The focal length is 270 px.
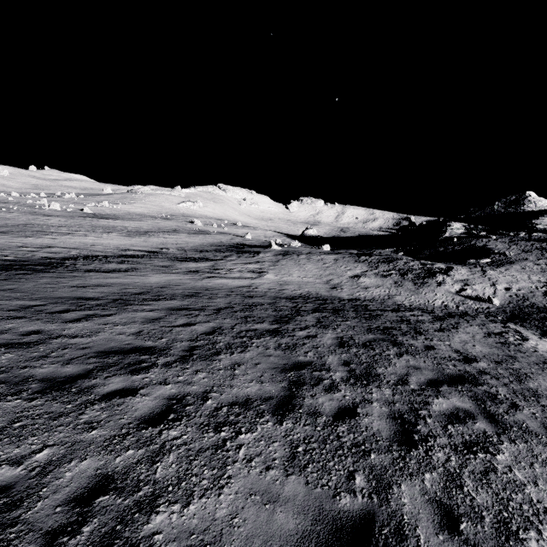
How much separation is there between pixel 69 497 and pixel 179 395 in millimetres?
2160

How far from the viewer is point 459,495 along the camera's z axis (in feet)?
11.8

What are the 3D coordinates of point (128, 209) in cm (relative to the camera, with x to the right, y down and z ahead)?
(-4065, -1787, 7675)

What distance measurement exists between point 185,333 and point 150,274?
10.6 m

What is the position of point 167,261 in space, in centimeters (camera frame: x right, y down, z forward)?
(-891, -105, 2309)

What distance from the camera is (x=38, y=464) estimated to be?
11.0 ft

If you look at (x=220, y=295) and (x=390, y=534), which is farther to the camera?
(x=220, y=295)

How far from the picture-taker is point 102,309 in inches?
380

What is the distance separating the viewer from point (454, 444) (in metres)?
4.58

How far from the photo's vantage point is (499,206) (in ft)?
195

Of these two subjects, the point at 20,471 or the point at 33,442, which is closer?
the point at 20,471

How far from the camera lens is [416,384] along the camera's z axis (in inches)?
259

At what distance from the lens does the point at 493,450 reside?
453 cm

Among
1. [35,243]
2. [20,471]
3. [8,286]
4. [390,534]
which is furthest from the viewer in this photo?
[35,243]

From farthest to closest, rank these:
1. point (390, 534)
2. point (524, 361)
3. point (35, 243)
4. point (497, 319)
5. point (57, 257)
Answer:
point (35, 243), point (57, 257), point (497, 319), point (524, 361), point (390, 534)

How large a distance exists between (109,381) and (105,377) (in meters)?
0.21

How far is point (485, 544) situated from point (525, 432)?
3.20m

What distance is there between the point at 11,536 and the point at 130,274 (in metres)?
15.4

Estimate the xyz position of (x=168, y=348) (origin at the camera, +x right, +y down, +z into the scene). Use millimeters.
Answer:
(-2726, 1947, 7121)

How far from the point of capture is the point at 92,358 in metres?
6.12

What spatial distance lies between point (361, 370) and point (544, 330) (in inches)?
576

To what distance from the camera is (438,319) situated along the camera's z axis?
14.2 metres

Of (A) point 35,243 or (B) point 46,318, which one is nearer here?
(B) point 46,318
